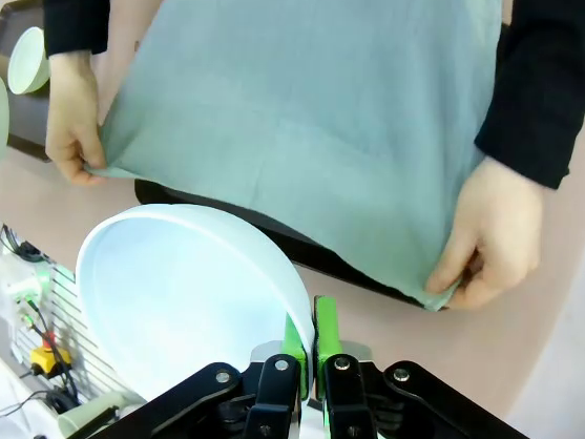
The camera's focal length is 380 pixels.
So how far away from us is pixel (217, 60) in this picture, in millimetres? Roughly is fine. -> 400
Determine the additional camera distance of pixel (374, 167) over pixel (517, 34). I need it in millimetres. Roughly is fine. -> 145
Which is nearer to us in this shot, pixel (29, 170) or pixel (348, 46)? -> pixel (348, 46)
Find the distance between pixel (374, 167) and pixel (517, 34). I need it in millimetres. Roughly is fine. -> 187
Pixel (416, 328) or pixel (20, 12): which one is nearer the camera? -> pixel (416, 328)
